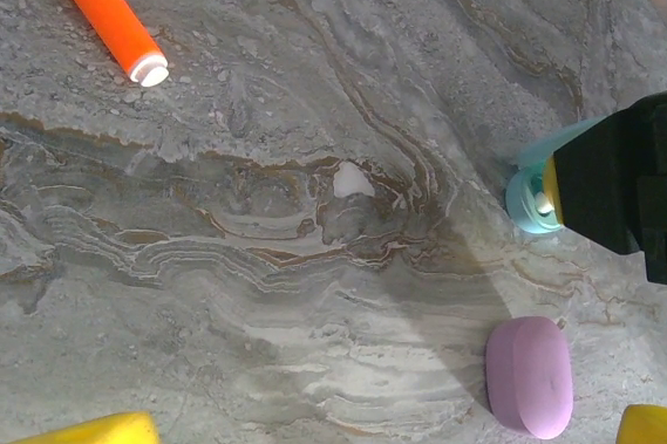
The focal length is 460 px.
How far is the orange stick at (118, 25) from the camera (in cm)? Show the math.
Actual span ≈ 1.6 cm
Edges: (101, 38), (134, 14)
Apparent span = √((134 - 101)² + (38 - 14)²) = 41 px
Depth = focal length × actual span / apparent span = 460 × 1.6 / 41 = 18.0 cm
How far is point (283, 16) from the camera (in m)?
0.217
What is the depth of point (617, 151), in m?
0.183
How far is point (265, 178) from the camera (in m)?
0.199
